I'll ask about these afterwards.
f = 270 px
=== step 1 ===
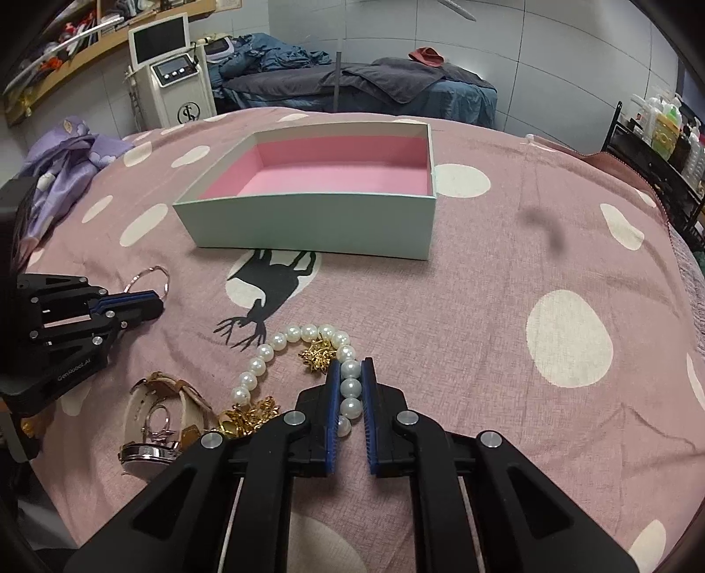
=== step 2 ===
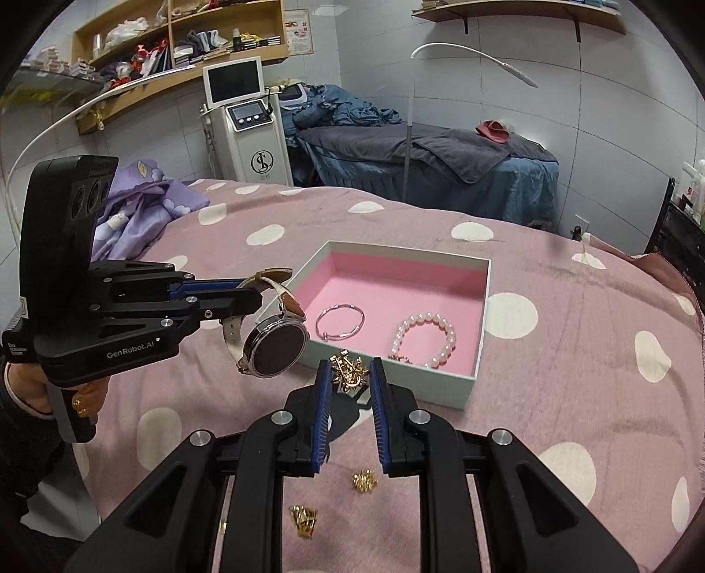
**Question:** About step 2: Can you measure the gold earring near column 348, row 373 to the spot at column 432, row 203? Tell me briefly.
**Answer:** Just about 853 mm.

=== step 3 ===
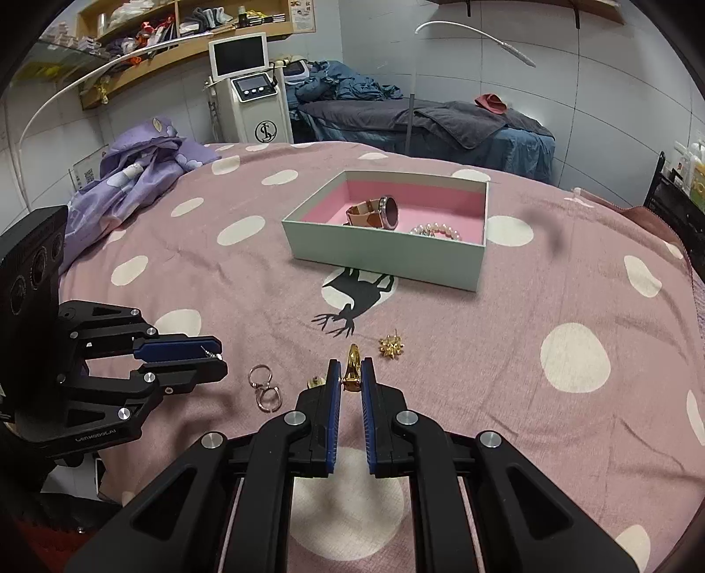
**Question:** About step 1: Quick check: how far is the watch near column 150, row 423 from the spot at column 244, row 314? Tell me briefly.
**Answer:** Somewhere around 92 mm.

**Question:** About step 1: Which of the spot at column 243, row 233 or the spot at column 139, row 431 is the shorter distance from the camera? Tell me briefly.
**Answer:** The spot at column 139, row 431 is closer.

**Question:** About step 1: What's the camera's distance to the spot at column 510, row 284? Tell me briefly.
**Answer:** The camera is 149 mm from the spot at column 510, row 284.

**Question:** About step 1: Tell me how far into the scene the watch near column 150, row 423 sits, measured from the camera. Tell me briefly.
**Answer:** That's 110 mm.

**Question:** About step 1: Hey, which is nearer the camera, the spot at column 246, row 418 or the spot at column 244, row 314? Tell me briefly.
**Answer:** Should be the spot at column 246, row 418.

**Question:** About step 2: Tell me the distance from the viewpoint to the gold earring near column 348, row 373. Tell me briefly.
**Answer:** Roughly 122 mm from the viewpoint.

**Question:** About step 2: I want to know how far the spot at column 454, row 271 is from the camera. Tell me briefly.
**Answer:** It's about 281 mm away.

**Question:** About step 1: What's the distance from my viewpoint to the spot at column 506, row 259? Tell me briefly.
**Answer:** Depth: 162 mm.

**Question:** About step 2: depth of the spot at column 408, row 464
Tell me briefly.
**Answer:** The spot at column 408, row 464 sits about 64 mm away.

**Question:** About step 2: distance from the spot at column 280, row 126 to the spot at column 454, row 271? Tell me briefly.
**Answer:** It comes to 1425 mm.

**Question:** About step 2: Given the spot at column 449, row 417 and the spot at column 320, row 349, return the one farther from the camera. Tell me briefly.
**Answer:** It's the spot at column 320, row 349.

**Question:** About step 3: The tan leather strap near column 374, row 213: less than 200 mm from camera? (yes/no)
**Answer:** no

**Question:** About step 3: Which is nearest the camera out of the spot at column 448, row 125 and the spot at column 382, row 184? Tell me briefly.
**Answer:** The spot at column 382, row 184 is closer to the camera.

